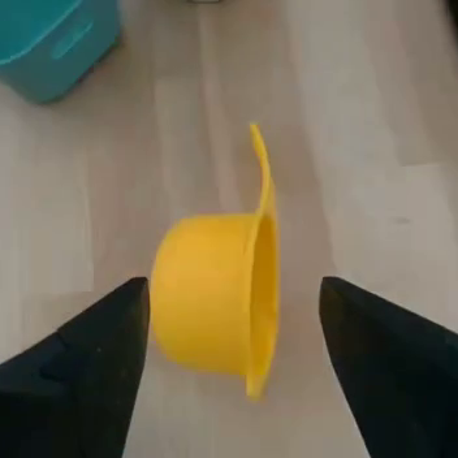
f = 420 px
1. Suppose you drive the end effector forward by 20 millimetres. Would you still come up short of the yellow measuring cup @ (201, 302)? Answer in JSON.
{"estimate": true}
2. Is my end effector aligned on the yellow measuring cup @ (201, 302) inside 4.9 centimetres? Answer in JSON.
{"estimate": true}
